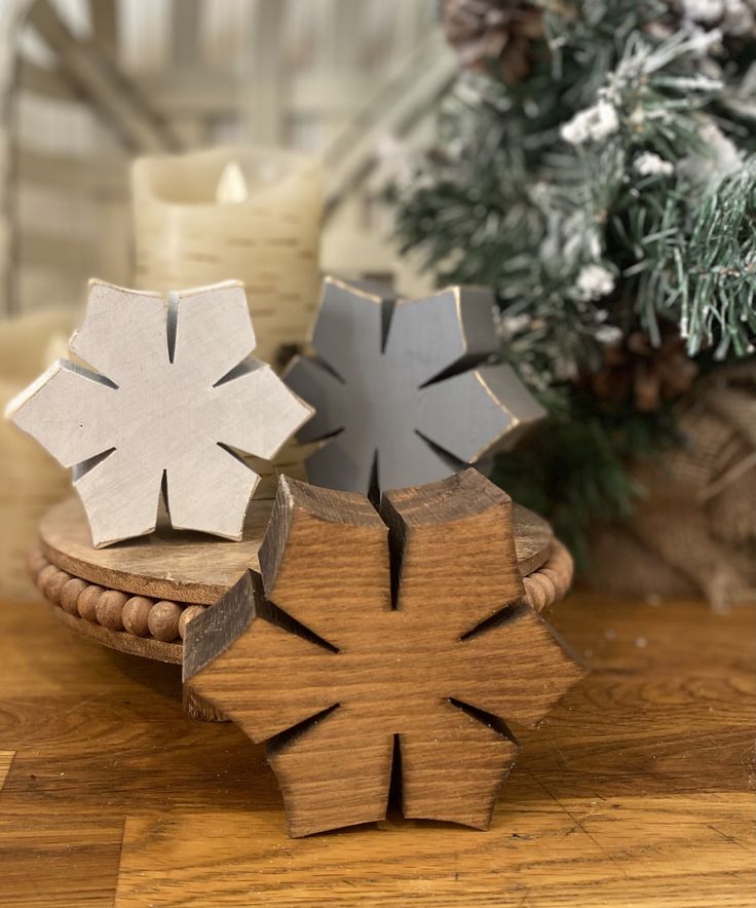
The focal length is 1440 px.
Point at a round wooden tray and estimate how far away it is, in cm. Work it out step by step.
Location: (210, 570)
Endpoints: (33, 574), (567, 558)
Apparent size = sqrt((567 - 33)**2 + (574 - 558)**2) = 534 px
Physical size ~ 18.3 cm
Depth = focal length * physical size / apparent size = 1440 * 18.3 / 534 = 49.3 cm
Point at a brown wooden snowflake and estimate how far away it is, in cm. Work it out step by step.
Location: (381, 651)
Endpoints: (249, 734), (517, 568)
Apparent size = sqrt((517 - 249)**2 + (734 - 568)**2) = 315 px
Physical size ~ 9.6 cm
Depth = focal length * physical size / apparent size = 1440 * 9.6 / 315 = 43.9 cm
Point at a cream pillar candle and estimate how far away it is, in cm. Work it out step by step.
Location: (234, 233)
Endpoints: (138, 159), (316, 297)
Apparent size = sqrt((316 - 138)**2 + (297 - 159)**2) = 225 px
Physical size ~ 8.9 cm
Depth = focal length * physical size / apparent size = 1440 * 8.9 / 225 = 57.0 cm
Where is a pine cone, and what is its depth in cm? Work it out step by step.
Location: (645, 371)
Endpoints: (592, 386), (690, 360)
Apparent size = sqrt((690 - 592)**2 + (386 - 360)**2) = 101 px
Physical size ~ 4.3 cm
Depth = focal length * physical size / apparent size = 1440 * 4.3 / 101 = 61.3 cm
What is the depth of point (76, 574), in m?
0.496
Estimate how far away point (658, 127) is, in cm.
54.9
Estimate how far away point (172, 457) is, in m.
0.497
